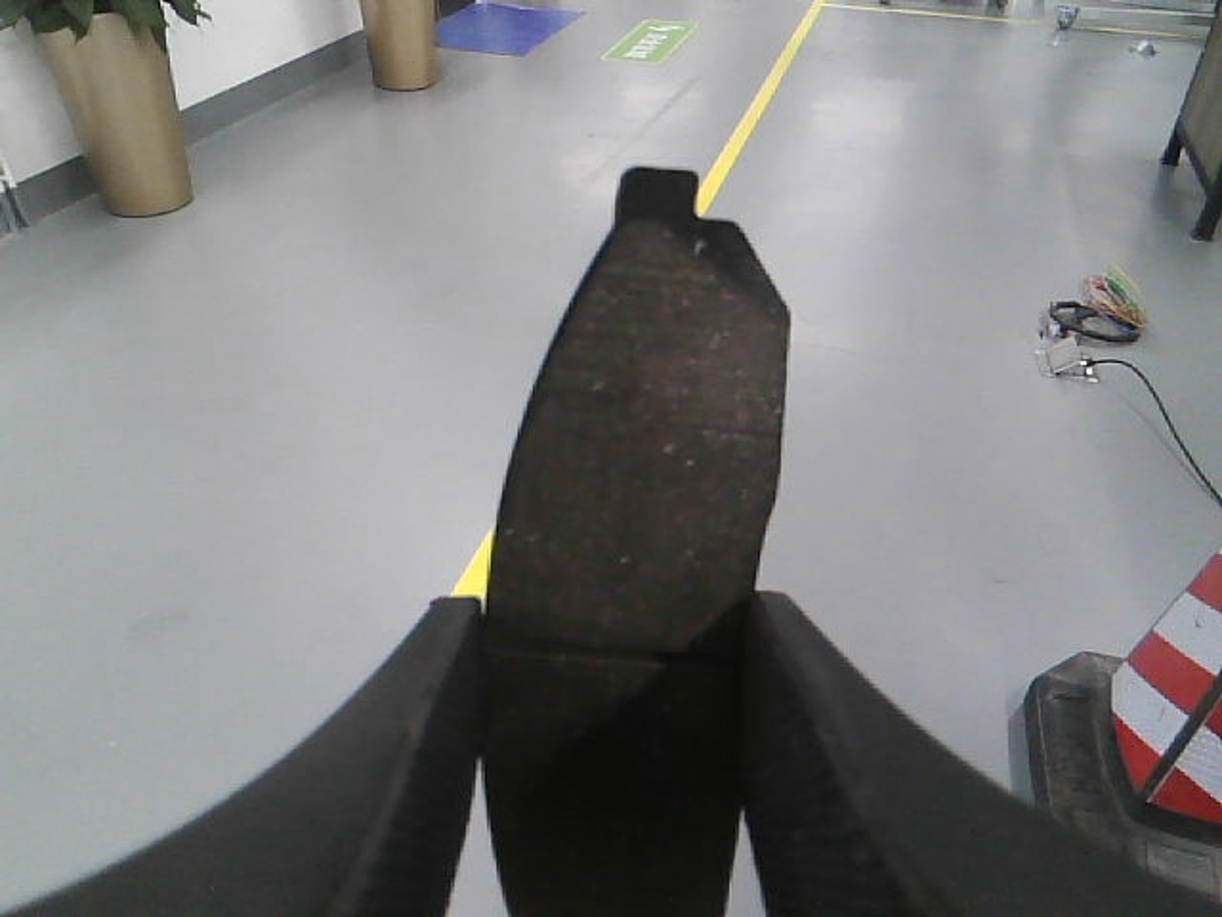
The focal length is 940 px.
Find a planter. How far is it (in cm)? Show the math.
Position in the image: (111, 75)
Edge pixels: (77, 134), (173, 97)
Apparent span = sqrt((173 - 77)**2 + (134 - 97)**2) = 103 px
Physical span ~ 26.3 cm
Distance = focal length * physical span / apparent span = 940 * 26.3 / 103 = 240.0 cm
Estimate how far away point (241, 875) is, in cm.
6.6
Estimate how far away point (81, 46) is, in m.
2.363
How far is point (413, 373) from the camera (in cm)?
200.8
